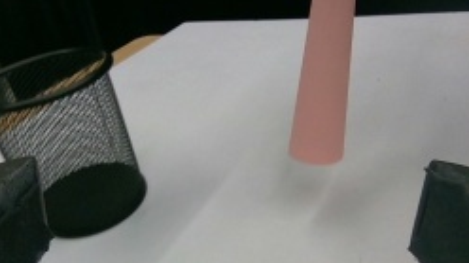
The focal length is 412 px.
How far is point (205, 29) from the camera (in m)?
0.648
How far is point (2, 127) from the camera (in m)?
0.231
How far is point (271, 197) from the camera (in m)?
0.273
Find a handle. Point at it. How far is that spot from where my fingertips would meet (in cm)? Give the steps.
Where the fingertips would meet: pixel (237, 200), depth ≈ 11.2 cm
Handle: pixel (324, 71), depth ≈ 21.0 cm
Forward = object depth - fingertip depth = 21.0 - 11.2 = 9.8 cm
Right of the fingertips ≈ 5.4 cm
Down from the fingertips ≈ -6.5 cm
Straight-line distance = √(forward² + right² + down²) = √(9.8² + 5.4² + (-6.5)²) = 12.9 cm
